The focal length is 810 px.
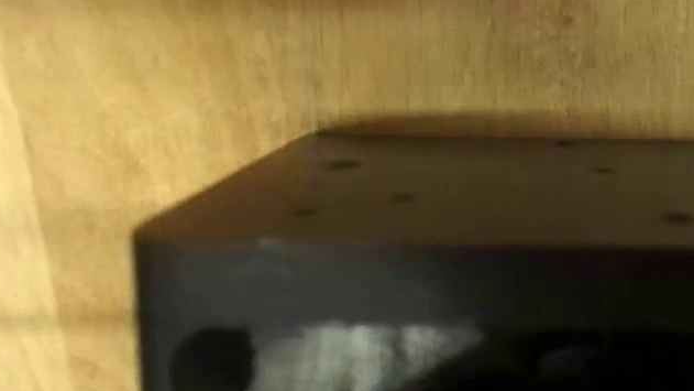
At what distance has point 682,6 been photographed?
0.21 metres

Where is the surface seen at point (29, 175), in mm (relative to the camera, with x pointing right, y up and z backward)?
(-84, 5, -236)

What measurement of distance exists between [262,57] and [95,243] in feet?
0.23

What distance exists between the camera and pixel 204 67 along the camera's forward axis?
0.739 ft

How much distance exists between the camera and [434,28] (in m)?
0.22

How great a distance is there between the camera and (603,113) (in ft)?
0.70

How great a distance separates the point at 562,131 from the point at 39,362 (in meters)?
0.16

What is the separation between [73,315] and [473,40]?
0.445ft

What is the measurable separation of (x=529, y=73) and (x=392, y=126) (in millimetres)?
40

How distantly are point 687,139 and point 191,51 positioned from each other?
0.14 metres

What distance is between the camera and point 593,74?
0.701 feet

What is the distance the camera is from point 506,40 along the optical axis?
0.705ft

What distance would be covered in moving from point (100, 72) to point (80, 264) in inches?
2.11

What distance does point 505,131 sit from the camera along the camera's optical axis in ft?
0.72

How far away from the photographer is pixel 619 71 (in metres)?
0.21

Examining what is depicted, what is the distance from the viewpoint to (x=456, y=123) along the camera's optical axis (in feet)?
0.72

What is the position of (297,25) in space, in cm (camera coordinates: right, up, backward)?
(-1.2, 4.5, -22.1)

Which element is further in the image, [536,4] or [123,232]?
[123,232]

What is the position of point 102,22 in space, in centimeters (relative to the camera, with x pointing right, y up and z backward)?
(-6.3, 4.5, -22.6)
